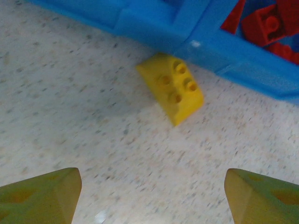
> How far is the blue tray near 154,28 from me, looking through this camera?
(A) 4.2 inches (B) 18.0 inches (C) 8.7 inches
A
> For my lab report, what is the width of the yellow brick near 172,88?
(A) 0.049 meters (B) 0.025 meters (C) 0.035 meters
C
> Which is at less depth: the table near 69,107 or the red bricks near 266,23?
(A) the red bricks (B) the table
B
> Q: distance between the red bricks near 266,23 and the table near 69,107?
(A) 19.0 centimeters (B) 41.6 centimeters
A
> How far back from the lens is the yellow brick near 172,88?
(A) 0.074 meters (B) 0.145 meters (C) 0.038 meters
B
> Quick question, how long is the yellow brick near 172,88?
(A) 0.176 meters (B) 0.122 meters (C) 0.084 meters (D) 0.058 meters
D
